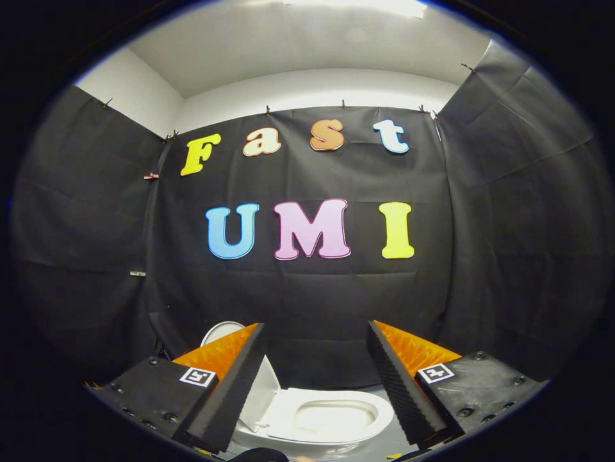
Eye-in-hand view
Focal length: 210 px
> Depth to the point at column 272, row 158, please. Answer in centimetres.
114.8 centimetres
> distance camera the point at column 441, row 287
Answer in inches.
34.2 inches
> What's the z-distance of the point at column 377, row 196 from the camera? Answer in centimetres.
101.3 centimetres
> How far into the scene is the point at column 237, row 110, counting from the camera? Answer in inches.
54.6 inches
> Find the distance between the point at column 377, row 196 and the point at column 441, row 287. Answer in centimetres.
63.4 centimetres
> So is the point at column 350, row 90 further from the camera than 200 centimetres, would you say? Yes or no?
no
